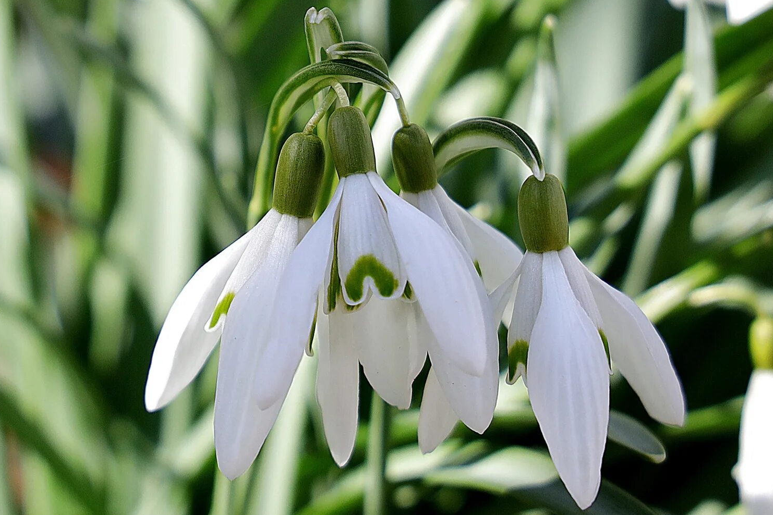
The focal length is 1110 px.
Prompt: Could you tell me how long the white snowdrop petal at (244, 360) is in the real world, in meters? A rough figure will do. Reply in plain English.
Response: 0.02 m.

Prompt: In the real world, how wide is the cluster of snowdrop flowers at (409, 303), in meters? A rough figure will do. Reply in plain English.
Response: I'd put it at 0.04 m.

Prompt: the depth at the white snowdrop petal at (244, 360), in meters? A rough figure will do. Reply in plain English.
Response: 0.08 m or so.

